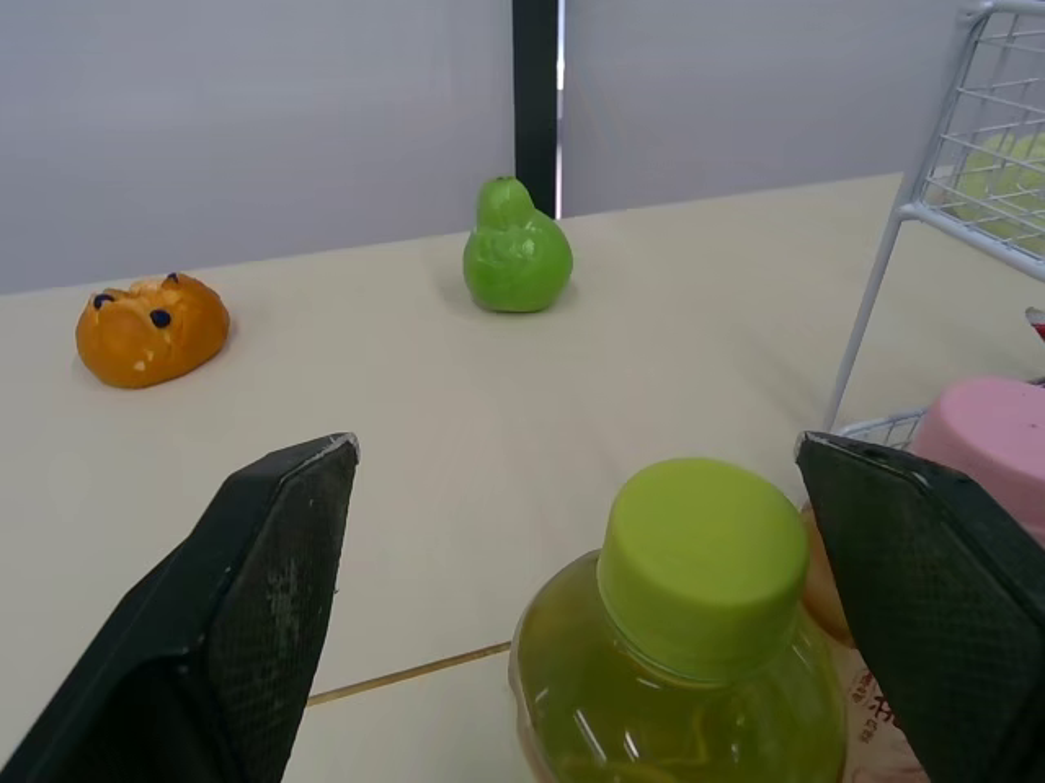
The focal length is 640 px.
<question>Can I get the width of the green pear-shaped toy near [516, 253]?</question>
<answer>68 mm</answer>
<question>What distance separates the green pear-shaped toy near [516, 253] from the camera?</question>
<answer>411 mm</answer>
